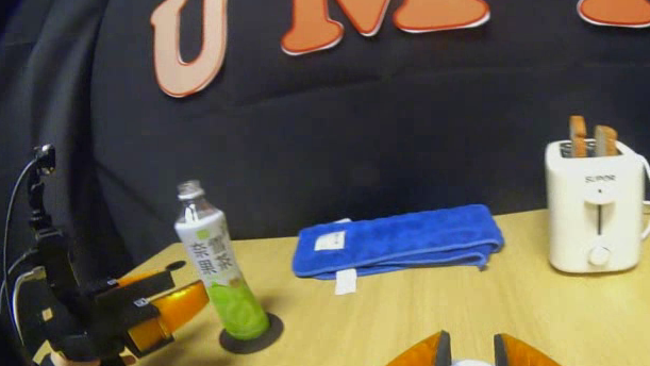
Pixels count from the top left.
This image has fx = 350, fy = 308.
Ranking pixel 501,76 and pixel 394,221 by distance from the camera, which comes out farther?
Probably pixel 394,221.
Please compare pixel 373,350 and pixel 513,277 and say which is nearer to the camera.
Closer: pixel 373,350
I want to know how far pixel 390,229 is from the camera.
Roughly 61 centimeters from the viewpoint.
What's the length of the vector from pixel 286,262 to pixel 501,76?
Around 55 centimeters.
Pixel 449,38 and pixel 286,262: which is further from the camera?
Pixel 286,262, I'd say.
